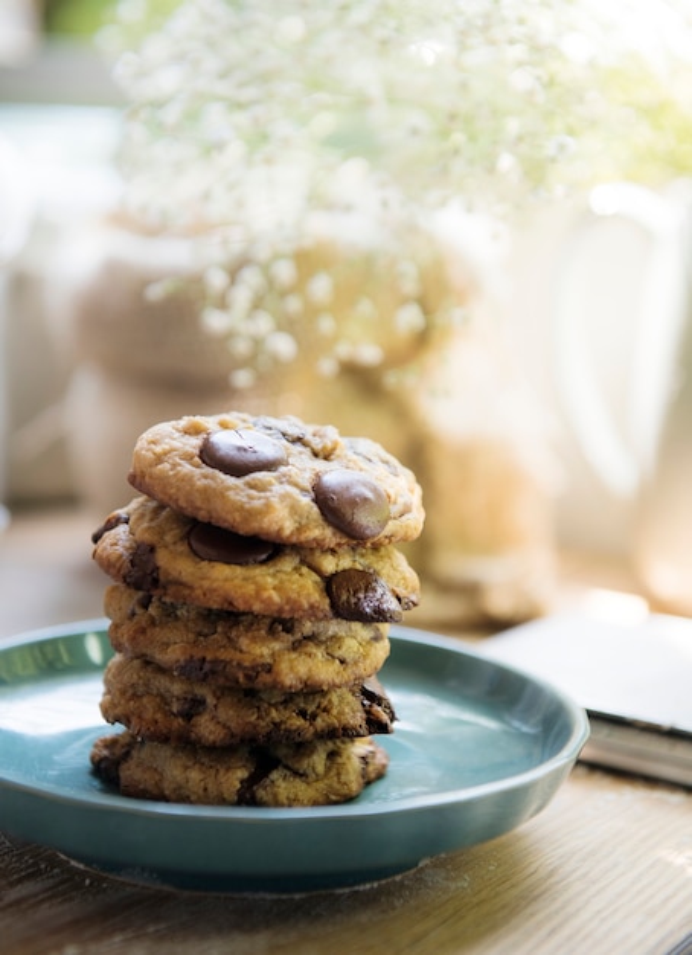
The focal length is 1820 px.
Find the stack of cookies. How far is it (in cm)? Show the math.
Pixel: (253, 610)
Edge pixels: (220, 803), (287, 418)
Apparent span = sqrt((287 - 220)^2 + (803 - 418)^2) = 391 px
True span: about 9.5 cm
Distance from the camera = focal length * true span / apparent span = 1820 * 9.5 / 391 = 44.2 cm
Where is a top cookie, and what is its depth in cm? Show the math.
Pixel: (278, 479)
Edge pixels: (134, 452), (421, 507)
Apparent span = sqrt((421 - 134)^2 + (507 - 452)^2) = 292 px
True span: about 7.0 cm
Distance from the camera = focal length * true span / apparent span = 1820 * 7.0 / 292 = 43.6 cm
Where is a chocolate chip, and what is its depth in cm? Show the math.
Pixel: (227, 545)
Edge pixels: (188, 537), (272, 554)
Apparent span = sqrt((272 - 188)^2 + (554 - 537)^2) = 86 px
True span: about 2.0 cm
Distance from the camera = focal length * true span / apparent span = 1820 * 2.0 / 86 = 42.3 cm
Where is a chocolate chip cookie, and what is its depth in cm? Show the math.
Pixel: (252, 569)
Edge pixels: (93, 539), (416, 597)
Apparent span = sqrt((416 - 93)^2 + (597 - 539)^2) = 328 px
True span: about 7.9 cm
Distance from the camera = focal length * true span / apparent span = 1820 * 7.9 / 328 = 43.8 cm
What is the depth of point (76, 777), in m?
0.458
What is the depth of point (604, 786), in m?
0.515
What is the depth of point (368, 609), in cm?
43.6
